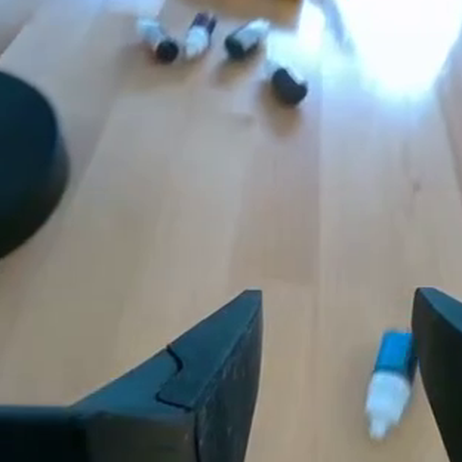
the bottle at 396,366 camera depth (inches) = 8
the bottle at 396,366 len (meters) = 0.05
